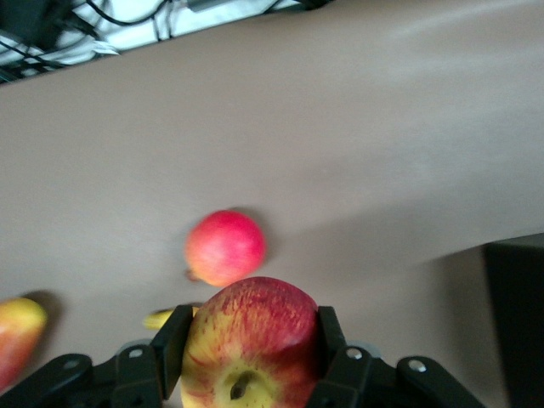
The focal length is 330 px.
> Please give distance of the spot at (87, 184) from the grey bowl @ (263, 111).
There isn't a grey bowl in this view.
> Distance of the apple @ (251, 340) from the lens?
The apple @ (251, 340) is at a depth of 127 mm.
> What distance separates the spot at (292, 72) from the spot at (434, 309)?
The spot at (292, 72) and the spot at (434, 309) are 319 mm apart.
